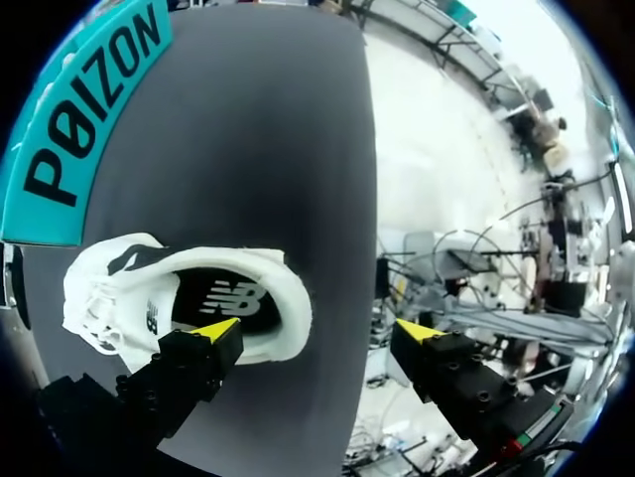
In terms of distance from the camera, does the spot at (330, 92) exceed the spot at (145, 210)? Yes.
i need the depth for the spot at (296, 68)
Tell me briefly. It's about 23.5 cm away.
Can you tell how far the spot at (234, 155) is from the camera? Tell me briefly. Somewhere near 20.7 cm.
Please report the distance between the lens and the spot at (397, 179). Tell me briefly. The depth is 115.2 cm.
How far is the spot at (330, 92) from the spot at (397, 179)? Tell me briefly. Around 102.6 cm, point to point.
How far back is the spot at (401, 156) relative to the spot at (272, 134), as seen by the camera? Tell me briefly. The spot at (401, 156) is farther by 96.5 cm.
